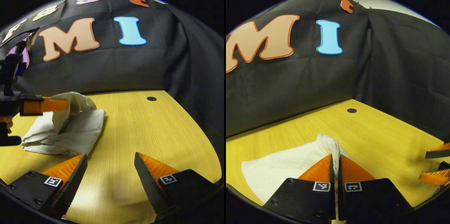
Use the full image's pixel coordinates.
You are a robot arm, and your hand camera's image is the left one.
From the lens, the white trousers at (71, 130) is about 30.4 centimeters away.
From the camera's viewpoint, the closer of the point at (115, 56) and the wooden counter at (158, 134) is the wooden counter at (158, 134).
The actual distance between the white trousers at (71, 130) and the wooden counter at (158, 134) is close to 29.0 centimeters.
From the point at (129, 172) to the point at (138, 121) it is 21.9 centimeters.
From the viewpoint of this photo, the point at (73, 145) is 25.2 centimeters away.
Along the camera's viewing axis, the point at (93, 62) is 52.1 centimeters out.
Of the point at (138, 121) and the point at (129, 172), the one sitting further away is the point at (138, 121).
